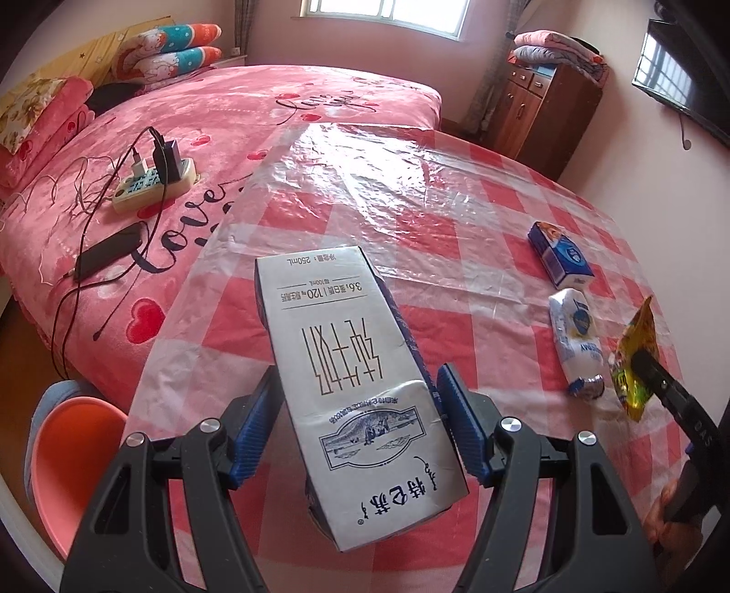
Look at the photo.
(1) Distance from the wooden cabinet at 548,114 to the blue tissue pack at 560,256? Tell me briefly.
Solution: It comes to 1.418 m.
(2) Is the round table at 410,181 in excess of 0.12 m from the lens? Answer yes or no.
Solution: yes
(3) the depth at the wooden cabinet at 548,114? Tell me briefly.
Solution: 0.965 m or so.
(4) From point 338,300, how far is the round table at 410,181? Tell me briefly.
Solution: Around 0.216 m.
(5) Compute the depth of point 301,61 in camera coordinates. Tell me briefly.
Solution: I'd estimate 1.813 m.
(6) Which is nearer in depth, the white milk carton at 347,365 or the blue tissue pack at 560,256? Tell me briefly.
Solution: The white milk carton is the nearer one.
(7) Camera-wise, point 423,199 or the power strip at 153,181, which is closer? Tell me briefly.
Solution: Point 423,199 is nearer.
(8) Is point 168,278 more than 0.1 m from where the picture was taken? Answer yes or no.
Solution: yes
